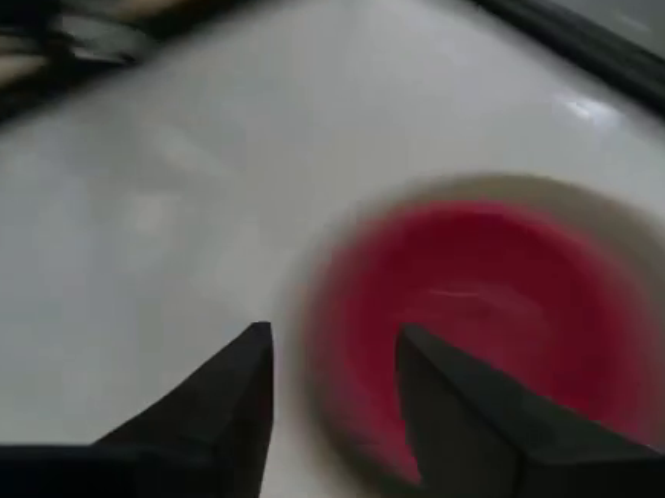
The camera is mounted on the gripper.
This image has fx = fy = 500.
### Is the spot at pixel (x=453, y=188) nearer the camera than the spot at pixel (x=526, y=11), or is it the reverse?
The spot at pixel (x=453, y=188).

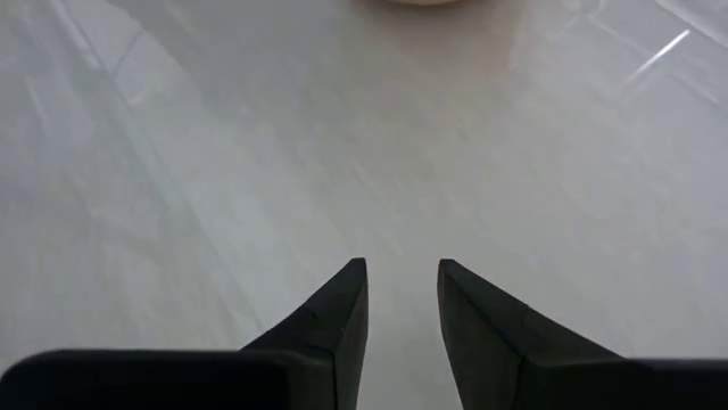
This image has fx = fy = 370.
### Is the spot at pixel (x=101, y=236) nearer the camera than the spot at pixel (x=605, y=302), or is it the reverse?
The spot at pixel (x=605, y=302).

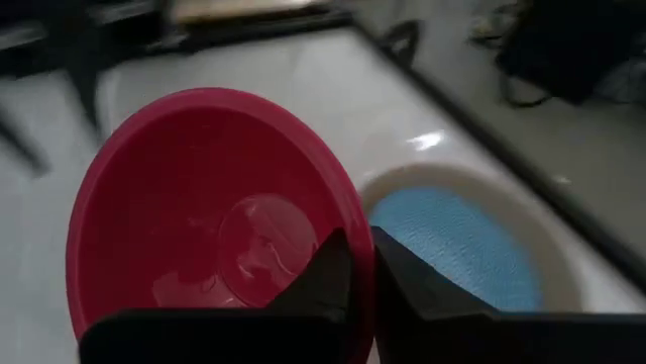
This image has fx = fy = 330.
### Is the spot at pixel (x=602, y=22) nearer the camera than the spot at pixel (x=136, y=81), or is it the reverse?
The spot at pixel (x=136, y=81).

